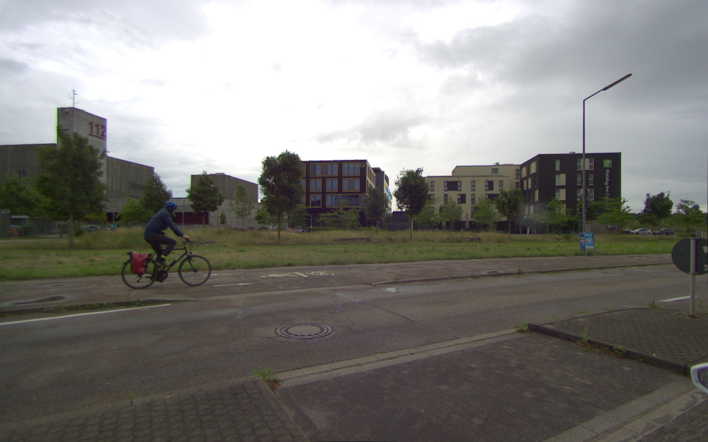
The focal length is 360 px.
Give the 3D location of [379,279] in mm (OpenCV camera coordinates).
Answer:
(628, 1467, 10035)

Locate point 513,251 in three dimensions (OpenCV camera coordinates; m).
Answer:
(7.82, 1.34, 18.11)

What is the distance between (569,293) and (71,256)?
1968cm

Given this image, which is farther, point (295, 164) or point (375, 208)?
point (375, 208)

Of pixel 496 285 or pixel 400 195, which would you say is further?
pixel 400 195

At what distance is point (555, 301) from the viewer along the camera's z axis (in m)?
7.53

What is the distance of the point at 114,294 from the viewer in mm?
7580

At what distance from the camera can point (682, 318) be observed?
5.77 m

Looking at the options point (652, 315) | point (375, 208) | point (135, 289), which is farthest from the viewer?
point (375, 208)

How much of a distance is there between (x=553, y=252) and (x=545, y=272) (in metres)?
7.89

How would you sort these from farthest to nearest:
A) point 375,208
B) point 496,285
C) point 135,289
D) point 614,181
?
point 614,181, point 375,208, point 496,285, point 135,289

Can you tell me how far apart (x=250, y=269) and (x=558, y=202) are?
6997 centimetres

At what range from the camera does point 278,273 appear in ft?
35.7

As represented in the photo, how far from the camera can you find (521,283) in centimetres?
961

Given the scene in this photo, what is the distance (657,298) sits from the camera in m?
7.94

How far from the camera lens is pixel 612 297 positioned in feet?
26.0

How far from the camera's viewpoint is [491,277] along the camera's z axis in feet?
35.8

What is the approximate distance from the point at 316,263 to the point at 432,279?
14.7ft

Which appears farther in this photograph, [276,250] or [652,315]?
[276,250]

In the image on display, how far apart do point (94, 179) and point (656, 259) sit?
3018 cm

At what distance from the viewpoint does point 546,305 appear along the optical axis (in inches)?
285

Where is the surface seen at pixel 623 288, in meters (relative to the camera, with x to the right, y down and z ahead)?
(6.69, 1.57, 9.10)

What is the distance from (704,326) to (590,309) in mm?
1564
